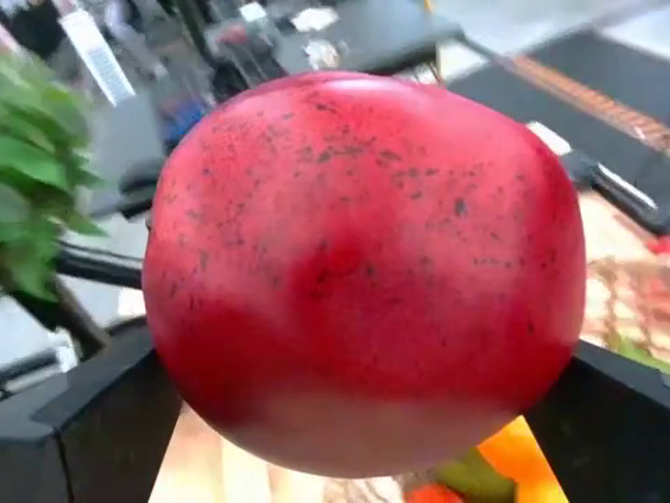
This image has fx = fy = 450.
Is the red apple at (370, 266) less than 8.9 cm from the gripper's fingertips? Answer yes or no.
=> yes
